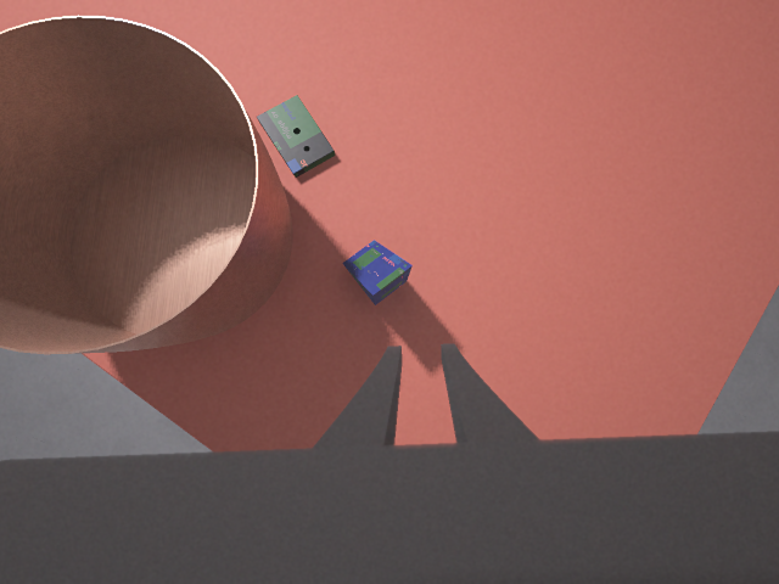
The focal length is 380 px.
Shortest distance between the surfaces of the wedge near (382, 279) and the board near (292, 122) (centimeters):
10 centimetres
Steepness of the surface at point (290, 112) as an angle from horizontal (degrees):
0°
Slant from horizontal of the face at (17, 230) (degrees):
85°
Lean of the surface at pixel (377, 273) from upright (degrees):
35°
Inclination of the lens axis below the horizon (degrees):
82°
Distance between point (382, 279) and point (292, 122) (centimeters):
22 centimetres
